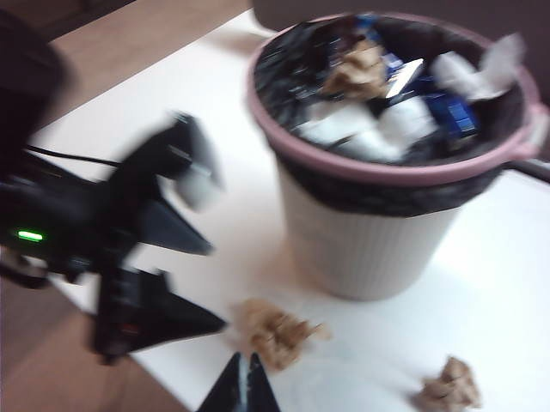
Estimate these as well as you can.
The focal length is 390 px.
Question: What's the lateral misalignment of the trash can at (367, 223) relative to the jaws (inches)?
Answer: 3.2 in right, approximately.

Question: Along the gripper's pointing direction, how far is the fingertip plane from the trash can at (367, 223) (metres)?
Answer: Looks like 0.222 m.

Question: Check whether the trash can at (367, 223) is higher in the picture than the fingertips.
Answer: Yes.

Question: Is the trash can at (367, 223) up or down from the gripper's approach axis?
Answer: Shift down.

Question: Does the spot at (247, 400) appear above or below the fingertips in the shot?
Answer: In the shot, the spot at (247, 400) is below the fingertips.

